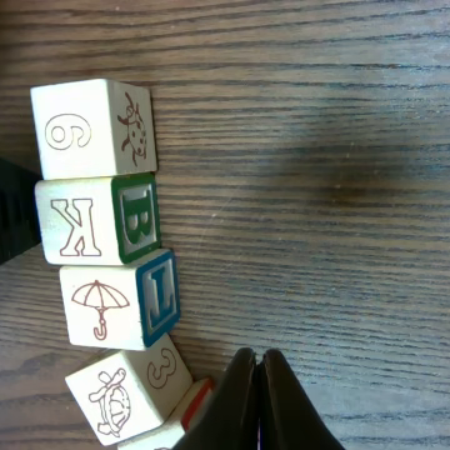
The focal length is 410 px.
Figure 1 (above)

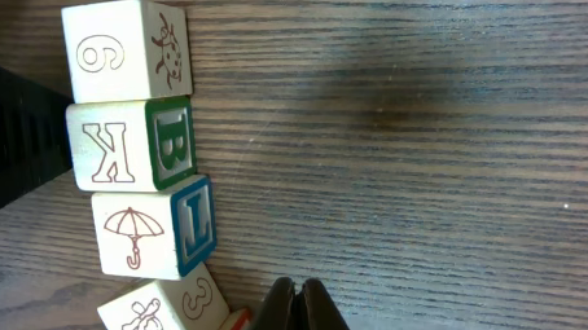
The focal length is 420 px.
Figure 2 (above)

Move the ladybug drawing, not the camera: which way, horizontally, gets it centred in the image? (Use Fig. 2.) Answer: right
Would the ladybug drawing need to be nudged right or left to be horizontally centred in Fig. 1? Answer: right
